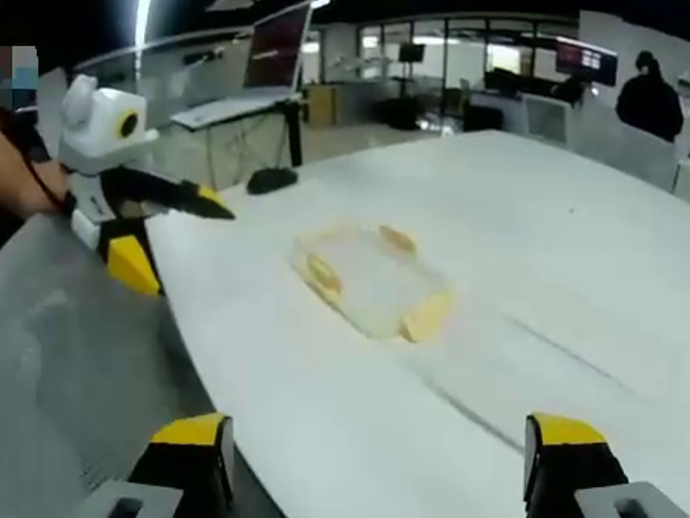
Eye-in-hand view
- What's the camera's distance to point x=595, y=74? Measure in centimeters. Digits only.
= 209.2
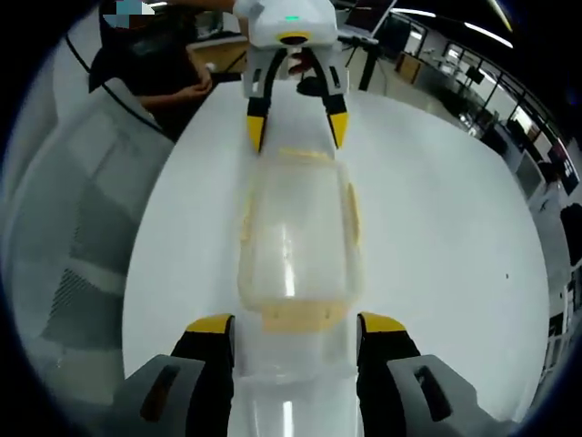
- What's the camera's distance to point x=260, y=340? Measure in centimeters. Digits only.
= 14.0
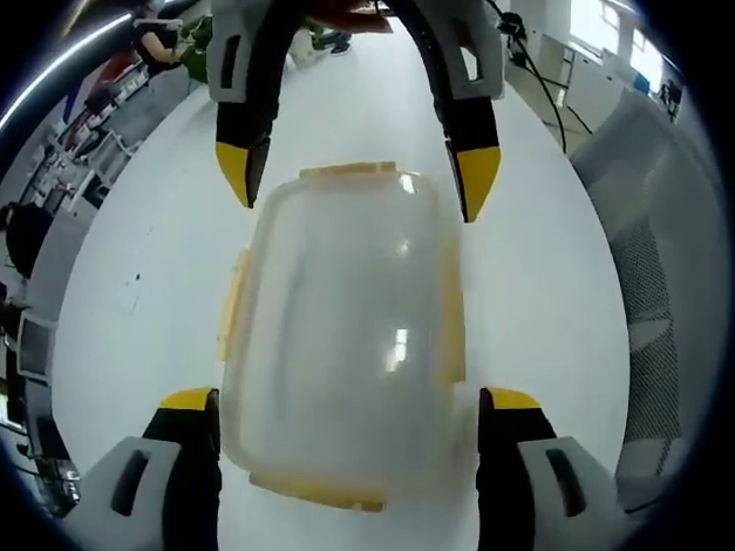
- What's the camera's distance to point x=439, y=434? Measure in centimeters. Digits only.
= 13.5
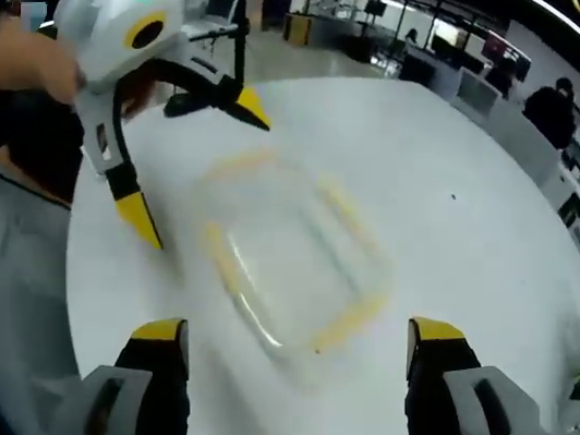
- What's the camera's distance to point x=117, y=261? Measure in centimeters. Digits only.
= 21.0
